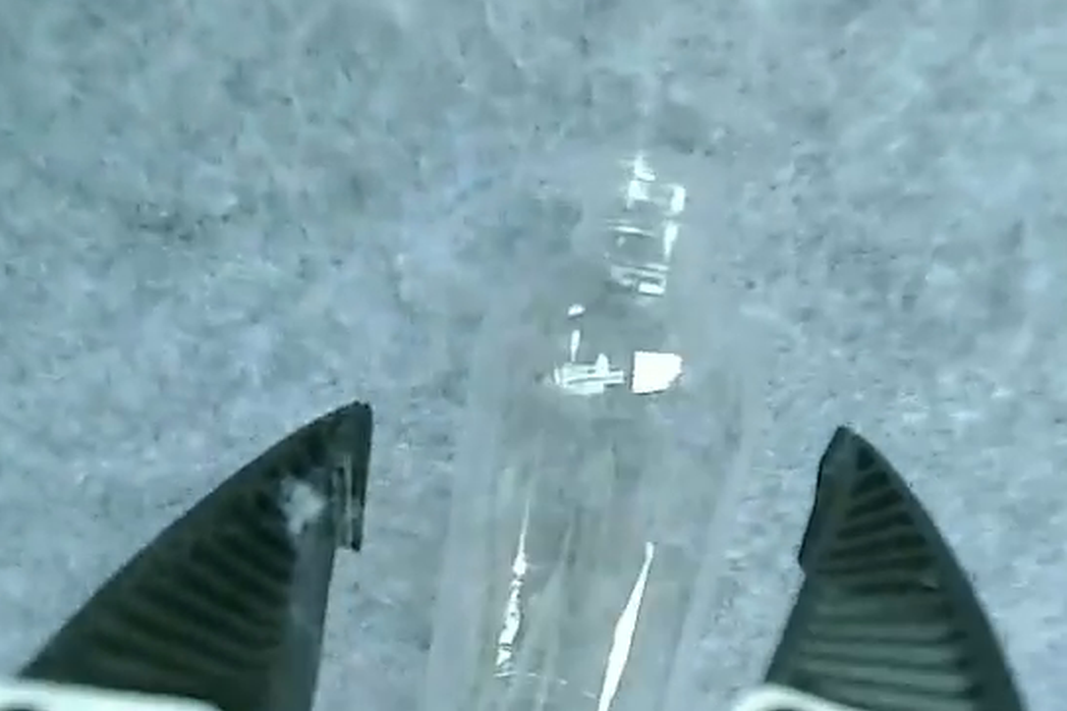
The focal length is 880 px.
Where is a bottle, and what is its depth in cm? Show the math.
Location: (602, 454)
Edge pixels: (463, 436), (740, 473)
Size in the image = sqrt((740 - 463)^2 + (473 - 436)^2) = 279 px
Actual size ≈ 5.0 cm
Depth = focal length * actual size / size in the image = 880 * 5.0 / 279 = 15.8 cm
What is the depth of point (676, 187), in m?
0.14
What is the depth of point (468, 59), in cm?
13.3
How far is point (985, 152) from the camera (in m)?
0.14
